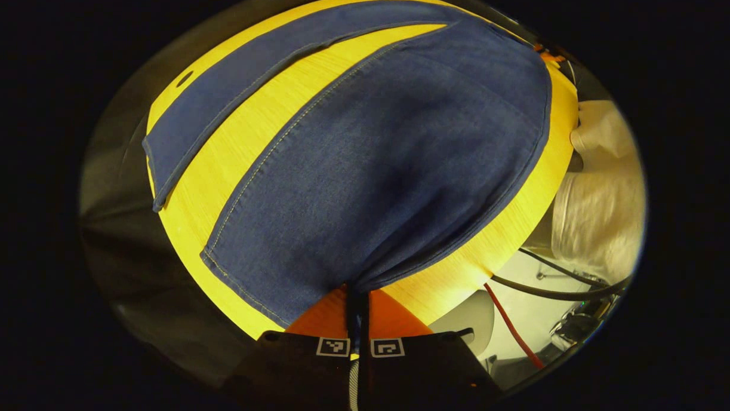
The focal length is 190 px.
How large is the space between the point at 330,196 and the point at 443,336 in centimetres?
11.3

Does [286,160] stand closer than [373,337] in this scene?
No

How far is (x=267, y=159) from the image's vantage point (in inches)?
5.13

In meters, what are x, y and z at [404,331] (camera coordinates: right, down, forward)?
(0.020, 0.070, 0.073)

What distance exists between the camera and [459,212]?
0.385ft

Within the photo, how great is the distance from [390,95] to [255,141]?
11.8cm

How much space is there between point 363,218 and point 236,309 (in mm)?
164

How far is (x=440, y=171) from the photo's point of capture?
121mm

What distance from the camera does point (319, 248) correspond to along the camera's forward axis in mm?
123

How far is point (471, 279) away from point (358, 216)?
100 millimetres

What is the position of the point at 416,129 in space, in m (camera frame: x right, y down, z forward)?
(0.037, -0.062, 0.123)

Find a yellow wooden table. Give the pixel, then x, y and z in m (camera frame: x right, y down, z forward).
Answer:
(230, 148), at (-0.124, -0.061, 0.137)

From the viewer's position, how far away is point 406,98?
124mm

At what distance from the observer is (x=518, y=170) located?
0.114 meters

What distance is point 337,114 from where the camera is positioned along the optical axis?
0.416 ft

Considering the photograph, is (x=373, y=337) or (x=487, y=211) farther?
(x=487, y=211)

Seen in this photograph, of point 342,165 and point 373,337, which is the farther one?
point 342,165

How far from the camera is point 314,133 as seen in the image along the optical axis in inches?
5.02
